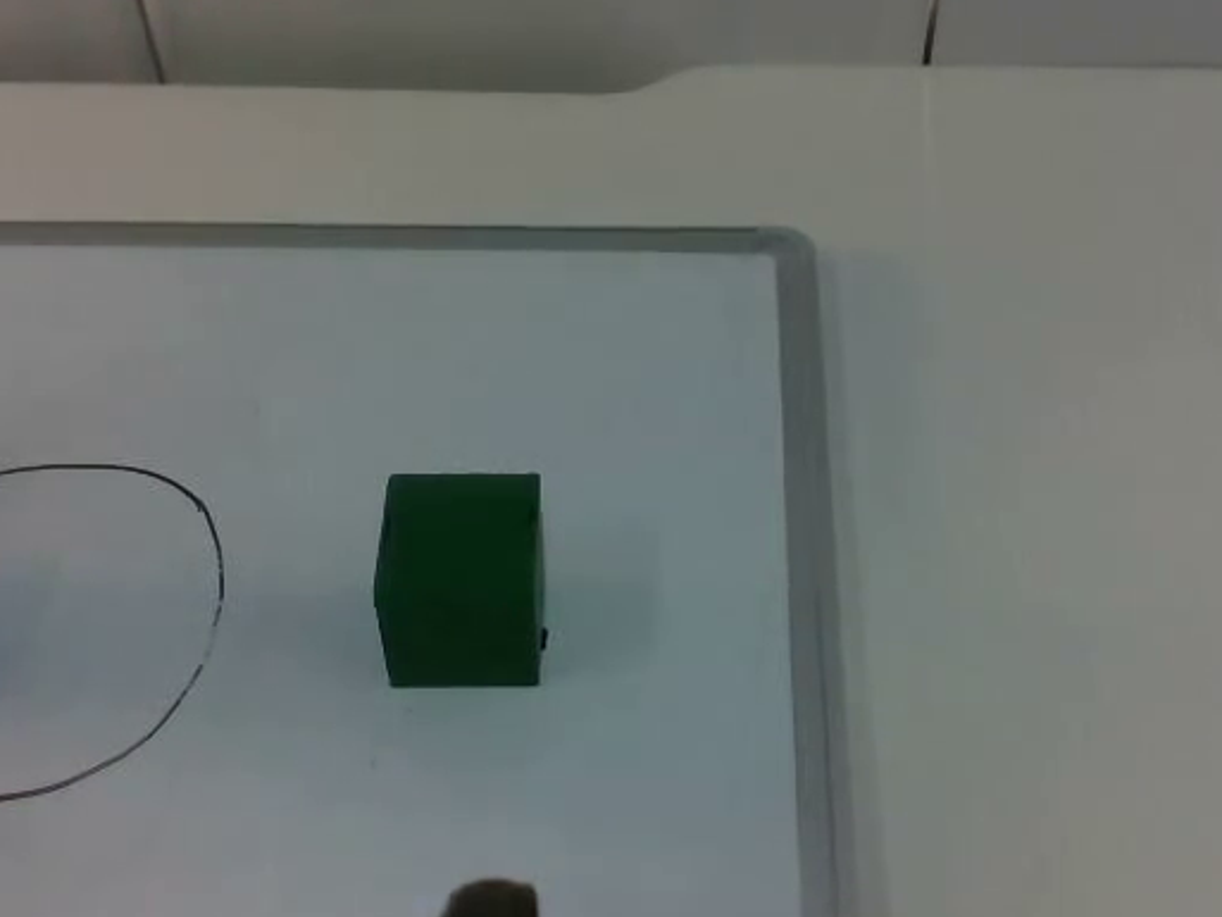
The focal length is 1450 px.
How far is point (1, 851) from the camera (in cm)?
44.0
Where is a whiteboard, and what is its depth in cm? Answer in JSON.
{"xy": [213, 906], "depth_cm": 42.5}
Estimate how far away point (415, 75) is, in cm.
76.4
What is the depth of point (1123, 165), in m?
0.661
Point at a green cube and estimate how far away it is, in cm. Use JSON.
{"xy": [463, 544], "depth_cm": 44.6}
